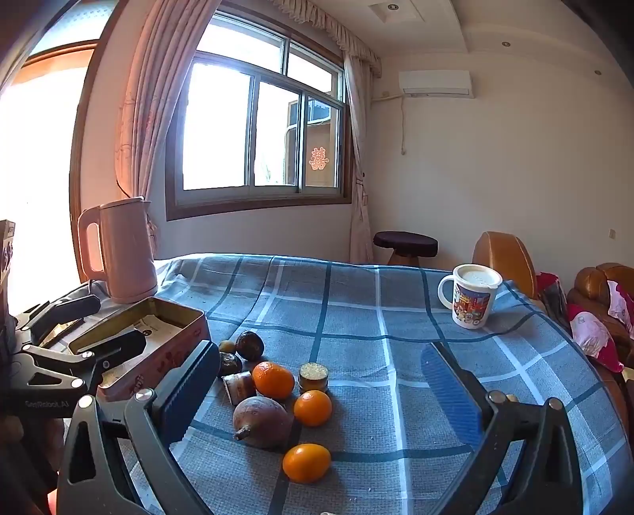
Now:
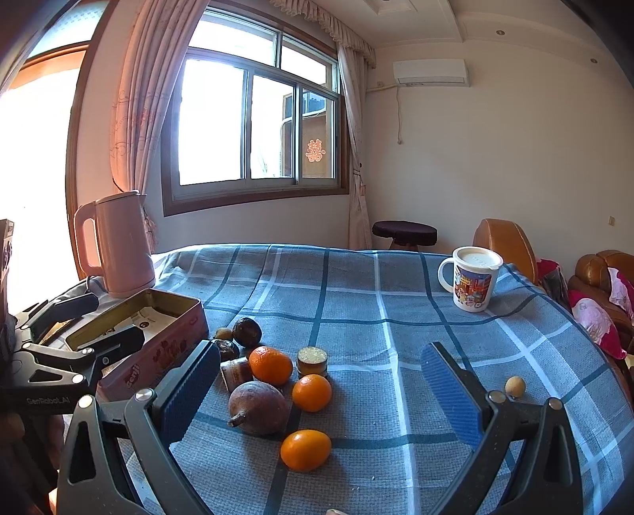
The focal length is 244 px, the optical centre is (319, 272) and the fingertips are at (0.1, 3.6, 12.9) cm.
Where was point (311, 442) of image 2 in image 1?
[311, 455]
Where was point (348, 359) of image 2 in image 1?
[348, 375]
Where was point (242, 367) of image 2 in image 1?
[245, 382]
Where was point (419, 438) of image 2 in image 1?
[414, 453]
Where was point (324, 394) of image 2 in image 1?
[324, 409]
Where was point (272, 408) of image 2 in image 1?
[275, 422]
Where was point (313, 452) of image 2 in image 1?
[313, 465]
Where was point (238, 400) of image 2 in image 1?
[243, 414]
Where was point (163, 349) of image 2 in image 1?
[167, 361]
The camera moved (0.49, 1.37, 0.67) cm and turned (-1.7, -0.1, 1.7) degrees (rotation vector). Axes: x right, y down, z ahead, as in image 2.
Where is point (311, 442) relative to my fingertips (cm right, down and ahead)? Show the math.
Same point in image 1: (311, 455)
Lens distortion: too large to triangulate
Estimated depth ~ 15.1 cm
Right of the camera ~ -0.6 cm
Down from the camera ~ 12.8 cm
From the fingertips = (right, down, depth) - fingertips = (-0.6, 12.8, 15.1) - (0.1, 3.6, 12.9) = (-0.7, 9.2, 2.2) cm
Between the fingers? no
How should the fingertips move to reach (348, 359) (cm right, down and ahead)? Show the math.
Same point in image 1: (348, 375)
Lens distortion: small
Without the rotation = (348, 375) rotated by (1.7, 0.1, -1.7) degrees = (351, 366)
Shift in y = 366 - 359 = 7 px, too small to triangulate
Estimated depth ~ 28.6 cm
Right of the camera ~ 3.6 cm
Down from the camera ~ 10.8 cm
From the fingertips = (right, down, depth) - fingertips = (3.6, 10.8, 28.6) - (0.1, 3.6, 12.9) = (3.5, 7.2, 15.7) cm
Between the fingers? no
